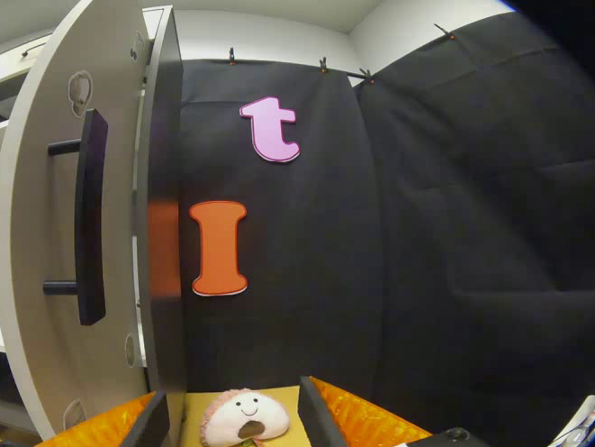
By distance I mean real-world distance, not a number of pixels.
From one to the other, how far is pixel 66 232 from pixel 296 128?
97.8 centimetres

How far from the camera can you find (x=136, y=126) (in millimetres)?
363

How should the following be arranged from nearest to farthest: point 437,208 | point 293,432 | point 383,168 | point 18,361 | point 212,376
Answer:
point 18,361, point 293,432, point 212,376, point 437,208, point 383,168

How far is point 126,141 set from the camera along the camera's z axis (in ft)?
1.06

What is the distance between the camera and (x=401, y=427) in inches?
3.17

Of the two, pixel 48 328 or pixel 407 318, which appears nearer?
pixel 48 328

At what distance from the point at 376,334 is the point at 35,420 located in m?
1.08

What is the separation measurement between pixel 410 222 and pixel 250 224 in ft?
1.83

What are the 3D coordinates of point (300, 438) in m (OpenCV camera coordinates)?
(0.048, 0.593, 0.535)

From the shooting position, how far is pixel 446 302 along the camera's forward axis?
826 mm

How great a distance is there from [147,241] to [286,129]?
810 millimetres

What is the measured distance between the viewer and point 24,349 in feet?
0.28

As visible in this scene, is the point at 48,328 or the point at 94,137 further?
the point at 94,137

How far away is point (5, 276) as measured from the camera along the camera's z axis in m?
0.09

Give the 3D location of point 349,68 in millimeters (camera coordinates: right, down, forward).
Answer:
(310, -873, 1233)

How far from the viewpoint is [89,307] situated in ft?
0.41

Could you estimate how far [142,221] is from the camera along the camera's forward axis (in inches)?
13.58

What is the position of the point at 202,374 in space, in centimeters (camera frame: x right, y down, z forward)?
(-29.3, 55.9, 78.5)

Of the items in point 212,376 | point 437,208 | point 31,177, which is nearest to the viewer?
point 31,177

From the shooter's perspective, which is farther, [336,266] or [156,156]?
[336,266]

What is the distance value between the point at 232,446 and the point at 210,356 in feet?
1.24

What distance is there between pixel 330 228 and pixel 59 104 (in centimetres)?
91.1

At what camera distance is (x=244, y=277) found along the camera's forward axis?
883mm
